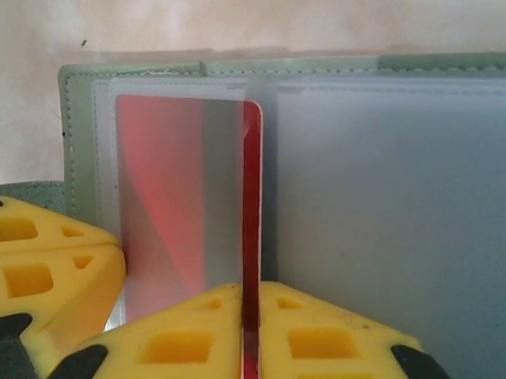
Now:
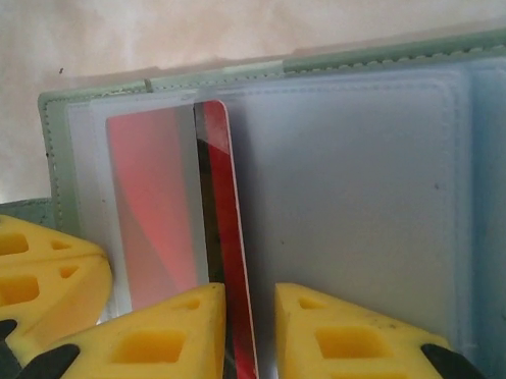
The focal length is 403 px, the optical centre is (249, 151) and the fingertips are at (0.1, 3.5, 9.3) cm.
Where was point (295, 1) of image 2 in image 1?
out of view
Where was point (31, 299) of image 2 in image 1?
[44, 290]
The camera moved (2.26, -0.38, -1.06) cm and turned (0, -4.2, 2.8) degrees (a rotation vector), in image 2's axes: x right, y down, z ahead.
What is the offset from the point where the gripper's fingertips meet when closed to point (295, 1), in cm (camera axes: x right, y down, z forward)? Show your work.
Match in image 1: out of view, so can't triangulate
Depth ≈ 8.8 cm
Right of the camera = (x - centre x) * depth / focal length = (295 - 249) * 8.8 / 403 = 1.0 cm
Down from the camera = (y - centre y) * depth / focal length = (1 - 151) * 8.8 / 403 = -3.3 cm
Offset = (right, down, depth) - fingertips = (1.0, -3.3, 8.8) - (0.1, 3.5, 9.3) = (0.9, -6.8, -0.5) cm
Between the fingers? no
